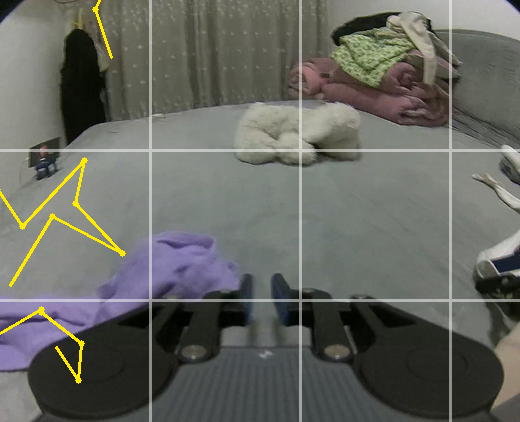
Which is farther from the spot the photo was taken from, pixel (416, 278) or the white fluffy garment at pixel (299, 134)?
The white fluffy garment at pixel (299, 134).
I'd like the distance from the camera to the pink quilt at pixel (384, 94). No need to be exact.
91 cm.
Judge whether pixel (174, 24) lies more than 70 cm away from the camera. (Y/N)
Y.
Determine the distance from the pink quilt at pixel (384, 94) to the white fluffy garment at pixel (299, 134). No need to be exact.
77 cm.
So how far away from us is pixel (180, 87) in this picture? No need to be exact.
187 cm.
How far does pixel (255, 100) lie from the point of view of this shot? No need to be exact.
214 cm.
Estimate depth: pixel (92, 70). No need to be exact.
129 cm.
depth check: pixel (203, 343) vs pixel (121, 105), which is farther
Pixel (121, 105).
